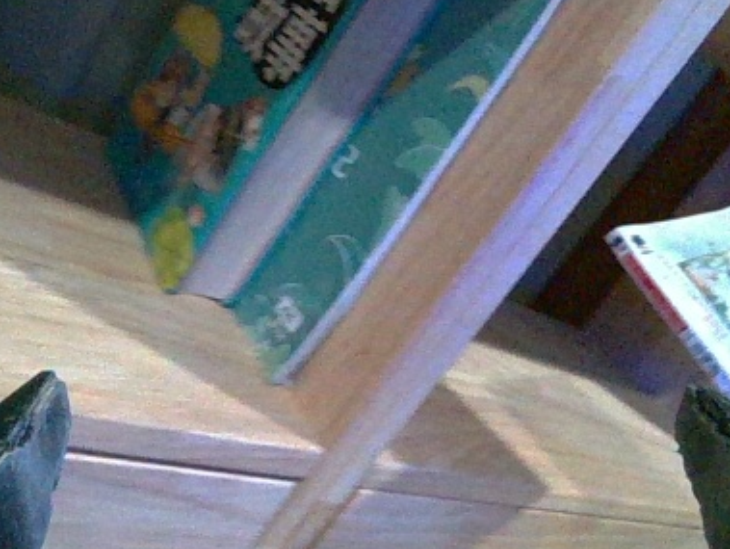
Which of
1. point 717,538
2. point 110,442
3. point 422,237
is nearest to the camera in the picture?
point 717,538

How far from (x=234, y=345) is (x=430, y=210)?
121 millimetres

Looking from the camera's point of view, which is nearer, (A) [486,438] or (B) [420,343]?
(B) [420,343]

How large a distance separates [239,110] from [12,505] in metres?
0.319

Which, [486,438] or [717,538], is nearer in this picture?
[717,538]

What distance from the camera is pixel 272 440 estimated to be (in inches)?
13.01

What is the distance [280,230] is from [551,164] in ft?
0.485

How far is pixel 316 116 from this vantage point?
36.2cm

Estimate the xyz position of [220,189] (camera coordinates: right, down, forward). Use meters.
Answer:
(-0.072, -0.042, 0.376)

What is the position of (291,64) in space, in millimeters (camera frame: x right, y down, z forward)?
(-35, -99, 358)

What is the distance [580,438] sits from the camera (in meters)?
0.598

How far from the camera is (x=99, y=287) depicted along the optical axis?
35.1 centimetres

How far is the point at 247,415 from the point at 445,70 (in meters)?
0.176

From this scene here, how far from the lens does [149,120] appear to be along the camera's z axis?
1.511 ft

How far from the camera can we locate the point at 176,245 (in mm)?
391

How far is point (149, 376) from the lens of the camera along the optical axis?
0.317 metres

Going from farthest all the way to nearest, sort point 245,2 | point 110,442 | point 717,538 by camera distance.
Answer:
point 245,2 → point 110,442 → point 717,538

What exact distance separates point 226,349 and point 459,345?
11.3 cm

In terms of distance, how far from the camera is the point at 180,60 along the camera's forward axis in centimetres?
45.3

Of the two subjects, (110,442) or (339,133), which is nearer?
(110,442)

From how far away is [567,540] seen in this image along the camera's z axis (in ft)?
1.744

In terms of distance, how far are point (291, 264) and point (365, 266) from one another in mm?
50

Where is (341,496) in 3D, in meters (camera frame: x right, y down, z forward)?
(-0.012, 0.106, 0.373)
